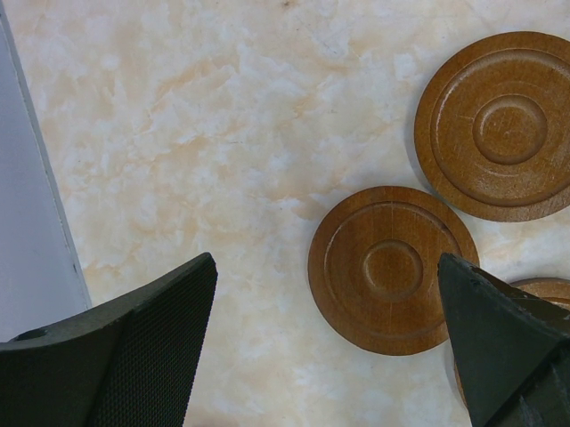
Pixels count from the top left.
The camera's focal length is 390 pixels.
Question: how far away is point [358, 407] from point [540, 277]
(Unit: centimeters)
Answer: The distance separating point [540, 277] and point [358, 407] is roughly 14.8cm.

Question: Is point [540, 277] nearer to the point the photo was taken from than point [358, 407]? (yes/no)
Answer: Yes

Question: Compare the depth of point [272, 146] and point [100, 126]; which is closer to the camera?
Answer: Looking at point [272, 146] and point [100, 126], the camera sits closer to point [272, 146].

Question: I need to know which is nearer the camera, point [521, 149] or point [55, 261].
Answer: In the comparison between point [521, 149] and point [55, 261], the closer to the camera is point [521, 149].

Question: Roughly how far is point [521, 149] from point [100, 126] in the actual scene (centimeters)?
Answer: From point [521, 149] to point [100, 126] it is 31.3cm.

